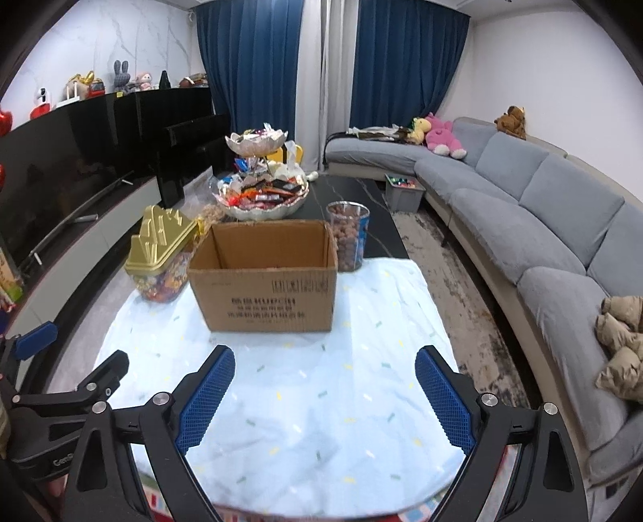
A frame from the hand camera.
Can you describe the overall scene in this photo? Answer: This is a living room with a long grey sectional sofa, dark blue curtains and a TV along the left wall. In the middle, an open cardboard box sits on a pale cloth, with containers of snacks and a tiered tray around it. Two black gripper arms with blue pads reach in from the bottom.
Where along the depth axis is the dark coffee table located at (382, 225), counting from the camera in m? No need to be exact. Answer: 0.78 meters
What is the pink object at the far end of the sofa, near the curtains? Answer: It is a pink stuffed toy.
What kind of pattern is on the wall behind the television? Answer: Grey marble-like veining
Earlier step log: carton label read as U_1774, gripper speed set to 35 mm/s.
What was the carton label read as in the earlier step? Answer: U_1774
